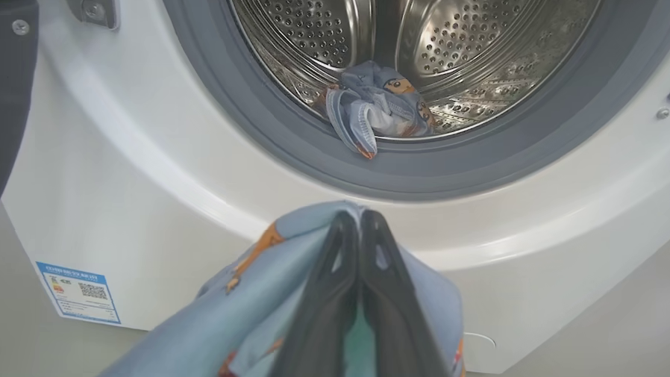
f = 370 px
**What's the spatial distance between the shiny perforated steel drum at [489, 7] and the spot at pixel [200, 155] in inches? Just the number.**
19.2

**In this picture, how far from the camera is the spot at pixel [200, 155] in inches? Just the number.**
11.6

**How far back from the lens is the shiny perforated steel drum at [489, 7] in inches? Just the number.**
21.0

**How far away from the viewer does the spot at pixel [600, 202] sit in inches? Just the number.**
11.5

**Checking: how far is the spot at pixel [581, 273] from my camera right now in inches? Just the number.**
13.5

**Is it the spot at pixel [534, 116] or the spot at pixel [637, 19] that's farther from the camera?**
spot at pixel [534, 116]

